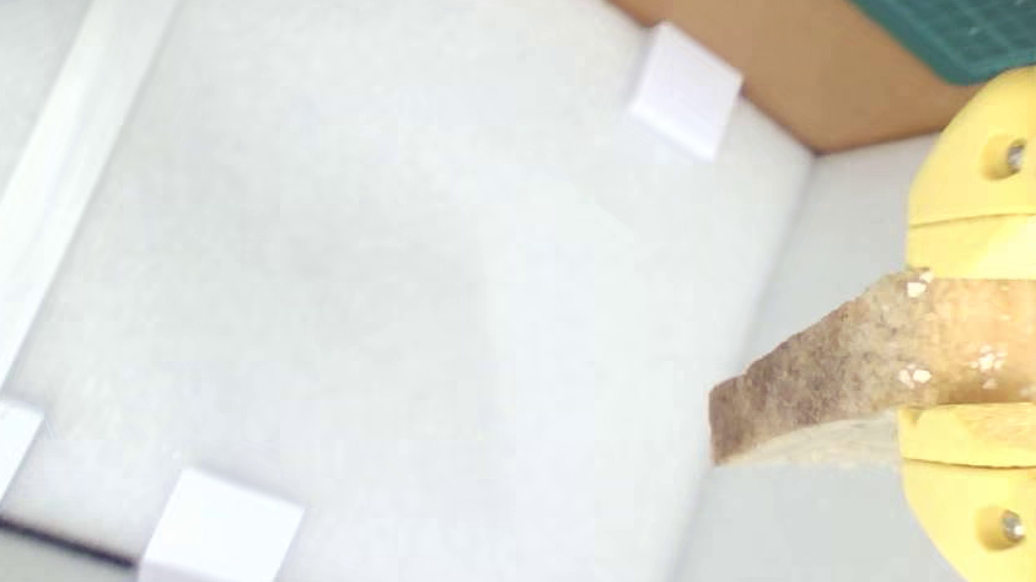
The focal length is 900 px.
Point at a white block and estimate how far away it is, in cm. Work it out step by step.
Pixel: (686, 93)
Endpoints: (660, 132), (709, 51)
Apparent span = sqrt((709 - 660)^2 + (132 - 51)^2) = 95 px
Physical span: about 6.3 cm
Distance = focal length * physical span / apparent span = 900 * 6.3 / 95 = 59.7 cm
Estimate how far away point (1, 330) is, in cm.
44.3
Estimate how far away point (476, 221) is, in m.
0.530
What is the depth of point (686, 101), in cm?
58.0
